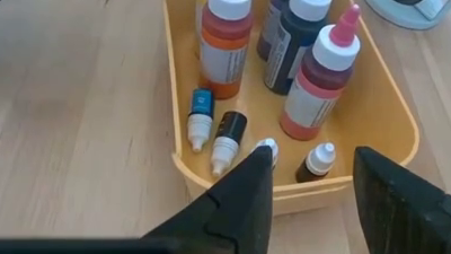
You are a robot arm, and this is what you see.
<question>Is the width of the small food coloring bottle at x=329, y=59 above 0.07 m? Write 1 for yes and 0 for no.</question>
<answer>0</answer>
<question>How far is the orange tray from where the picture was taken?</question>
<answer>I'd estimate 0.266 m.</answer>
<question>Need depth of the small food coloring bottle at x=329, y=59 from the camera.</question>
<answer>I'd estimate 0.228 m.</answer>
